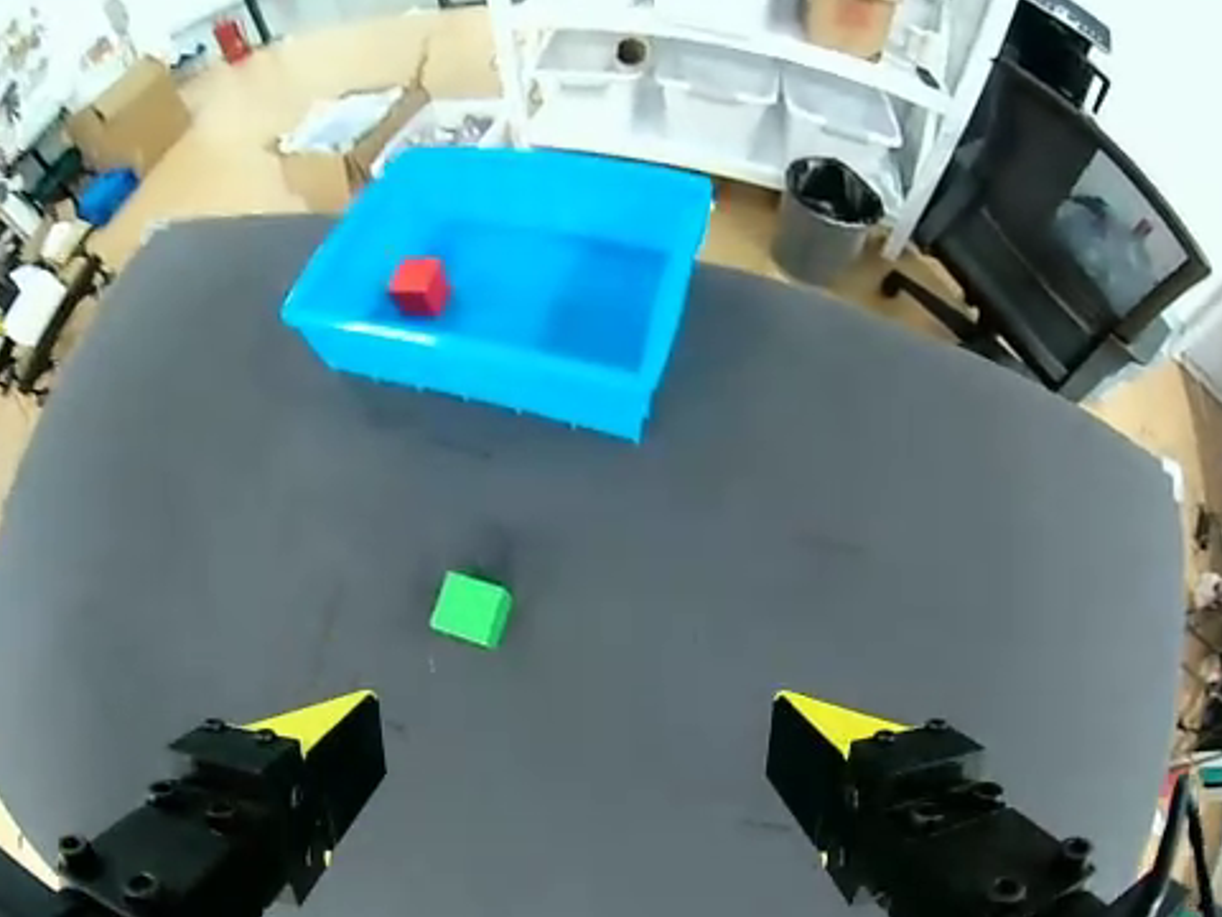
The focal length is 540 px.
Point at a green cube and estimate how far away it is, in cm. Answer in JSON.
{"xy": [474, 610], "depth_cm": 24.9}
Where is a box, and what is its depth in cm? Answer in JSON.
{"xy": [490, 385], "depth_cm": 28.8}
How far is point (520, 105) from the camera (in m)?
1.157
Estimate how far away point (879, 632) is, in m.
0.267
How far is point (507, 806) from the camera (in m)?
0.247
